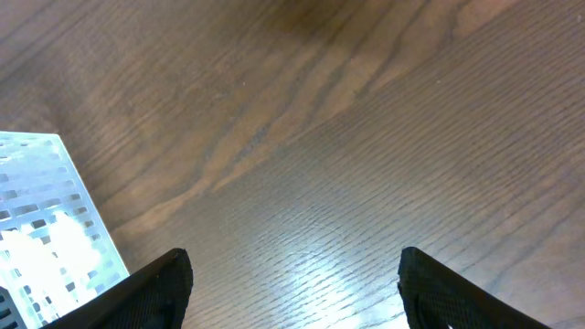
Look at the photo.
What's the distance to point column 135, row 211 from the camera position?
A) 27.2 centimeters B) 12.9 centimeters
A

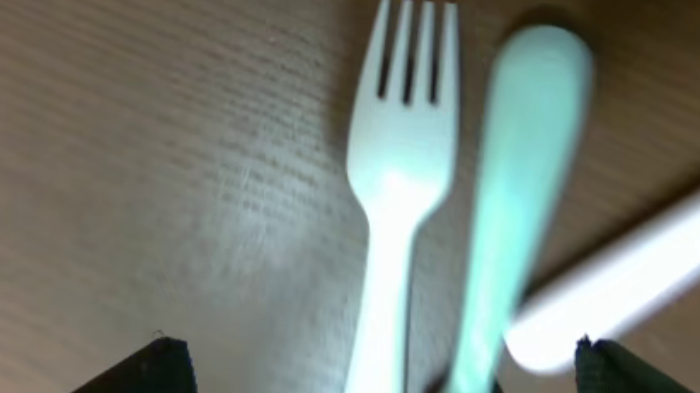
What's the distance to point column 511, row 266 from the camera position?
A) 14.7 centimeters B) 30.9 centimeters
A

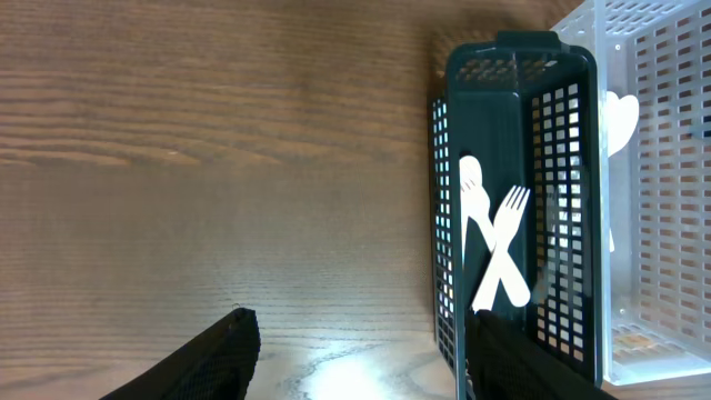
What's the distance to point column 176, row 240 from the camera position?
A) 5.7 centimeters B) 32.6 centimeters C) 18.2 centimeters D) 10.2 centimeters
B

